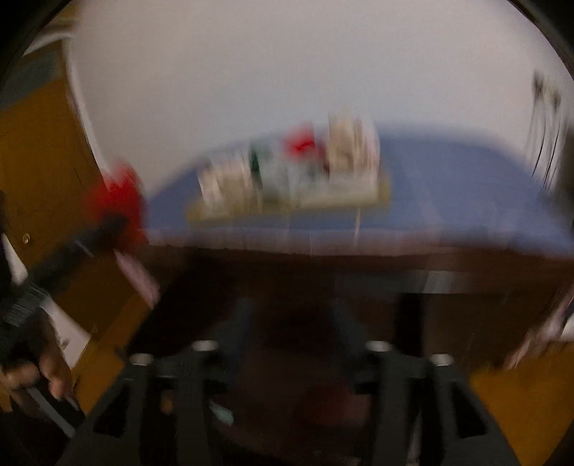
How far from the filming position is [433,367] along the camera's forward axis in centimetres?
6.2

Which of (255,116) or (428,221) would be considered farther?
(255,116)

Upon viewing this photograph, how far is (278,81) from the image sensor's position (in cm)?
57.3

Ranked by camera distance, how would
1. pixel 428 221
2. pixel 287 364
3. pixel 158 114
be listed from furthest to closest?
pixel 158 114
pixel 287 364
pixel 428 221

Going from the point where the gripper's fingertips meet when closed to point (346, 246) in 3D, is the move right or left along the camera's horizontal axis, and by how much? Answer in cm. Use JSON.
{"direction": "right", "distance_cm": 5.4}

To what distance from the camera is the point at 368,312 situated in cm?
30.9

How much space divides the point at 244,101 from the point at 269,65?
0.547 feet

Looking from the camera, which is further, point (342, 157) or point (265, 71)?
point (265, 71)

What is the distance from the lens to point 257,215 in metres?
0.29

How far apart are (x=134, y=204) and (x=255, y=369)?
0.26 metres

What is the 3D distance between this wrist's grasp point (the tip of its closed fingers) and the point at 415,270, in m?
0.14

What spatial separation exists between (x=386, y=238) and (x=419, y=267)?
0.149 feet

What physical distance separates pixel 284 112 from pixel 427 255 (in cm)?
67.3

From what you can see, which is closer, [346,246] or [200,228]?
[346,246]

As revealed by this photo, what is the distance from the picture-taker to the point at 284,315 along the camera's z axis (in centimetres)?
34.3

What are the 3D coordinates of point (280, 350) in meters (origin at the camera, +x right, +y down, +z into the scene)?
(-0.013, 0.150, 0.298)

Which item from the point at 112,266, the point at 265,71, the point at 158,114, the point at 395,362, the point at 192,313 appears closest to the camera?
the point at 395,362

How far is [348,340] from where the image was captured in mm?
82

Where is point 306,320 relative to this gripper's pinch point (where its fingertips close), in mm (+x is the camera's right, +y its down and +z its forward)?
(25, 76, 198)

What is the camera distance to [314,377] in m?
0.25

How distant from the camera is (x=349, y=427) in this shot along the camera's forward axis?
0.19m

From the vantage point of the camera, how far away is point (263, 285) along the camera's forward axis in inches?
15.87

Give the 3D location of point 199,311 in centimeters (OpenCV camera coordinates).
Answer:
(-17.1, 12.3, 38.4)

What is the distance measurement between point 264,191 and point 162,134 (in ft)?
3.08

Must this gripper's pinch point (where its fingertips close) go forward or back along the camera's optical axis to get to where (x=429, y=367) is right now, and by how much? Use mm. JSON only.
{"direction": "back", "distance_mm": 66}

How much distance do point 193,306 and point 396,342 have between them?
1.195 ft

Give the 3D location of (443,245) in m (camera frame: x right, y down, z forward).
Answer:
(0.148, -0.001, 0.174)
